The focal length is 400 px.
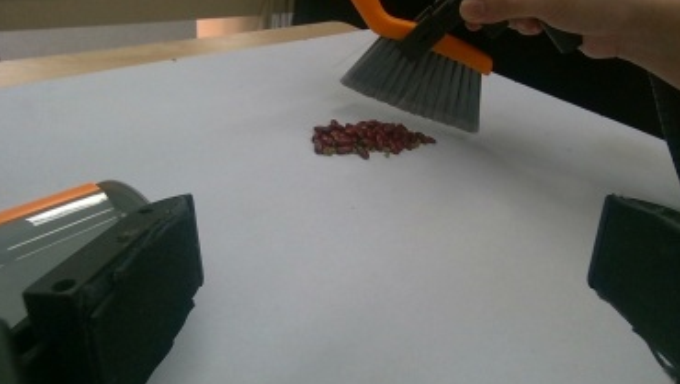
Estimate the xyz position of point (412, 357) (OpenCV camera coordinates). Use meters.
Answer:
(0.037, 0.083, 0.197)

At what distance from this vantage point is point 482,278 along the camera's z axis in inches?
9.85

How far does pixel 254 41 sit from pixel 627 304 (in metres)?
0.58

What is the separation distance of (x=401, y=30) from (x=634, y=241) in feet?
1.05

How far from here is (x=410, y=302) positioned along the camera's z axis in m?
0.23

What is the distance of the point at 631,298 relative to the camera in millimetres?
78

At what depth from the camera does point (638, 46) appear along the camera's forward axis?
29.2 centimetres

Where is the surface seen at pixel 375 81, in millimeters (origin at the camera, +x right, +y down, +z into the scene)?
(34, -104, 379)

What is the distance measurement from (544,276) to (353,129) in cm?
20.2

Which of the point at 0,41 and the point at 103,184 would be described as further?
the point at 0,41

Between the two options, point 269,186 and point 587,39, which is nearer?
point 269,186

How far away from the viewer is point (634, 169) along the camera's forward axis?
41.9cm

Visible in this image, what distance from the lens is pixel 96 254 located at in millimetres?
65

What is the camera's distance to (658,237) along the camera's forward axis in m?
0.07

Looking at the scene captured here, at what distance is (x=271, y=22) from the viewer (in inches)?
71.21

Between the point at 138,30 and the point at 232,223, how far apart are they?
1492 mm

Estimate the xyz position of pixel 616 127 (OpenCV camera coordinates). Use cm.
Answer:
(36.1, -8.4, 50.7)

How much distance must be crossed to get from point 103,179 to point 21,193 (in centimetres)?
4.4

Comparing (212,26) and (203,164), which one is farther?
(212,26)

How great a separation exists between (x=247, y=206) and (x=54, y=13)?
4.622 feet

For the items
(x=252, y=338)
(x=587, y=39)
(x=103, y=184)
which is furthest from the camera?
(x=587, y=39)

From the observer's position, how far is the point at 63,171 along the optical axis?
0.875 ft

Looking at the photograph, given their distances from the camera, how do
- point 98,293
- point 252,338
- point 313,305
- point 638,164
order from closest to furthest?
1. point 98,293
2. point 252,338
3. point 313,305
4. point 638,164
